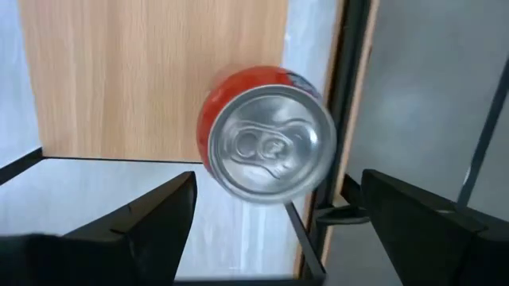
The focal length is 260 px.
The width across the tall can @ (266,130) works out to 5.7cm.
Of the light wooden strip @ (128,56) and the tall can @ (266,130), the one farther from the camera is the light wooden strip.
